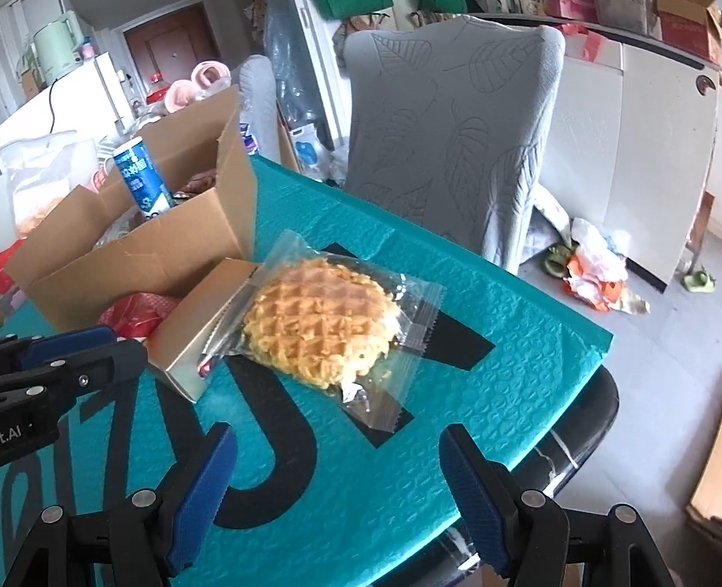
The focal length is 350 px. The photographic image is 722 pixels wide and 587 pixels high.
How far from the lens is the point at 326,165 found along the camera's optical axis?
2.18 meters

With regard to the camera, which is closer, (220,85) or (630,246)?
(220,85)

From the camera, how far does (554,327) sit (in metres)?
0.18

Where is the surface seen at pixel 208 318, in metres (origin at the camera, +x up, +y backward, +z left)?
(-0.014, -0.202, 0.095)

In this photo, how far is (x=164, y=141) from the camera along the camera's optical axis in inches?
17.38

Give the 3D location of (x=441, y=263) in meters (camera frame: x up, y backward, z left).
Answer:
(0.023, -0.252, -0.059)

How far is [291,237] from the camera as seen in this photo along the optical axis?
0.800 feet

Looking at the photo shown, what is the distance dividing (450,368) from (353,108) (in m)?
0.60

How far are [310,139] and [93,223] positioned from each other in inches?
77.10

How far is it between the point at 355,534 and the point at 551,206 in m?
1.48

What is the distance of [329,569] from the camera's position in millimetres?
113

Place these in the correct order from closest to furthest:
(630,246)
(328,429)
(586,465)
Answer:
(328,429)
(586,465)
(630,246)

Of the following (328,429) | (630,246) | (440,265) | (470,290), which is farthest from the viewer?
(630,246)

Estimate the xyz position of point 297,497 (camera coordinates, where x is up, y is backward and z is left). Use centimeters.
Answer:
(-9.9, -14.6, 3.0)

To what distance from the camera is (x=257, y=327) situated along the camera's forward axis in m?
0.19

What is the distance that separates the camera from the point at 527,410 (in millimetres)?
152

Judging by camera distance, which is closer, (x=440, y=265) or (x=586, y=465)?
(x=440, y=265)

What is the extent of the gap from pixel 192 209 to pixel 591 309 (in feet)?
4.43

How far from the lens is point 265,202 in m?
0.40

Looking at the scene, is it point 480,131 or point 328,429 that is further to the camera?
point 480,131

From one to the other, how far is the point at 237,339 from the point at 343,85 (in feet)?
7.04

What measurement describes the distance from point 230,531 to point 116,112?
125.2cm

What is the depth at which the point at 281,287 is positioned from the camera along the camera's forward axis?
204 mm
